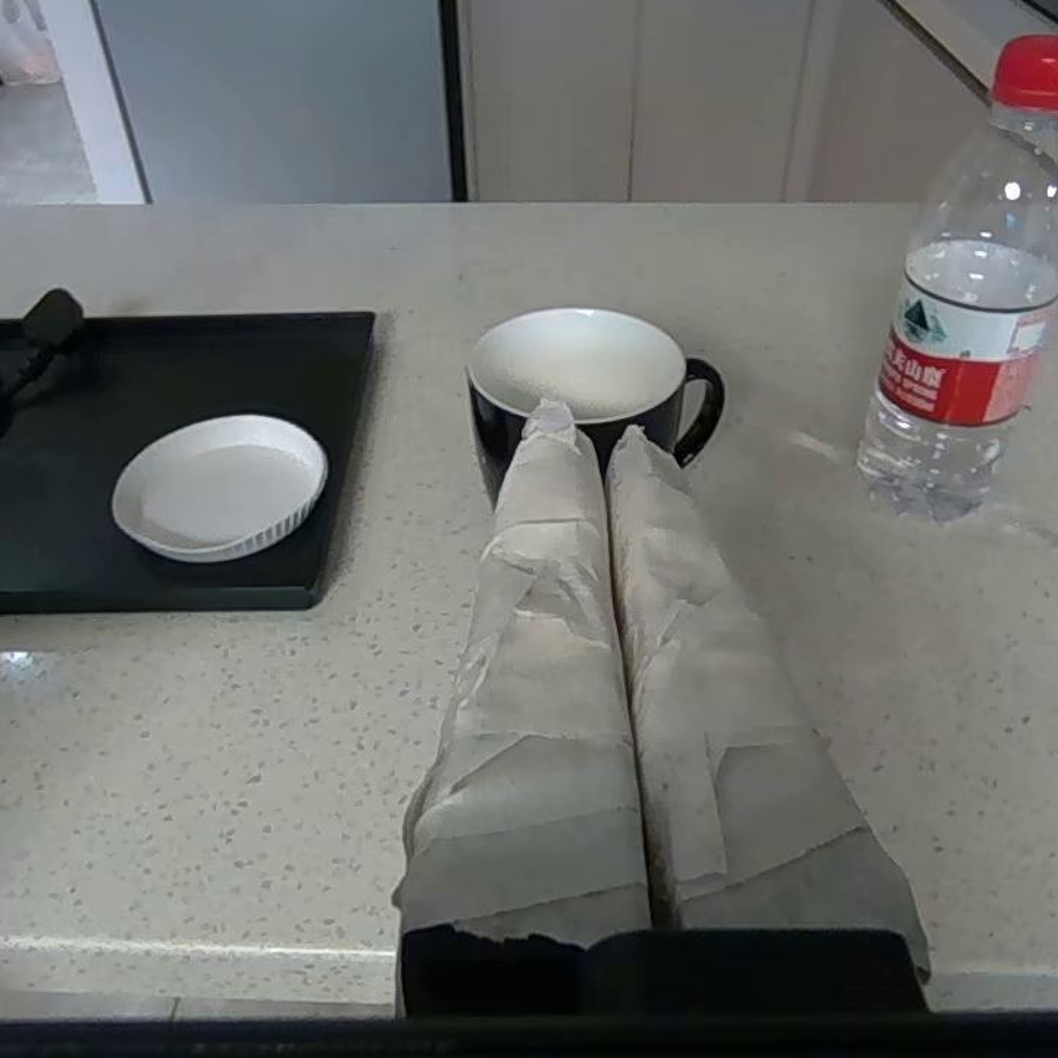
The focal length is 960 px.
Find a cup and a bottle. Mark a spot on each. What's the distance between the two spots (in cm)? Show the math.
Cup: at (591, 357), depth ≈ 42.0 cm
Bottle: at (1002, 215), depth ≈ 35.8 cm
Offset across the image ≈ 15.6 cm
Depth offset = 42.0 - 35.8 = 6.2 cm
Total distance = sqrt(offset across the image^2 + depth offset^2) = sqrt(15.6^2 + 6.2^2) = 16.8 cm
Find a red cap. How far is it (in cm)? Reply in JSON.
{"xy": [1041, 75], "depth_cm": 32.7}
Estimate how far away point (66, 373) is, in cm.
55.0
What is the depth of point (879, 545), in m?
0.439
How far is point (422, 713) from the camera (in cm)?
37.7
